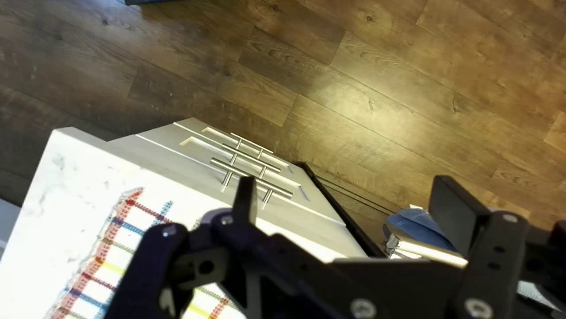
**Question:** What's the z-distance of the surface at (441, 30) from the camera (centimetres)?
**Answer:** approximately 132.9 cm

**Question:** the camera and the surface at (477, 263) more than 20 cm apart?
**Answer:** no

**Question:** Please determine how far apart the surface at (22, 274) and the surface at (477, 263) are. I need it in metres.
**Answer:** approximately 0.516 m

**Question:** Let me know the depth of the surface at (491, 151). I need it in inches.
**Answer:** approximately 57.5 in

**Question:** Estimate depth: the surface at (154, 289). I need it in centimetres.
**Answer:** approximately 8.3 cm

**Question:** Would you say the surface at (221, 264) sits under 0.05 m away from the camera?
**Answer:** no

